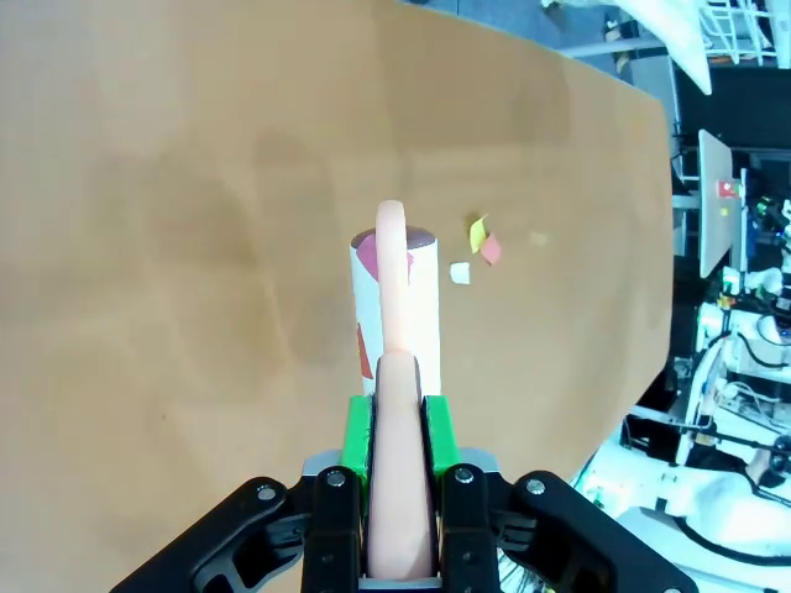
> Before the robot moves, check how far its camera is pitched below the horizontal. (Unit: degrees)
48
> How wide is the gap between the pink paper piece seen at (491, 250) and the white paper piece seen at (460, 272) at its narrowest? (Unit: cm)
2.2
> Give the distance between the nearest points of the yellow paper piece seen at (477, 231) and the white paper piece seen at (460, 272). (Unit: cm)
1.3
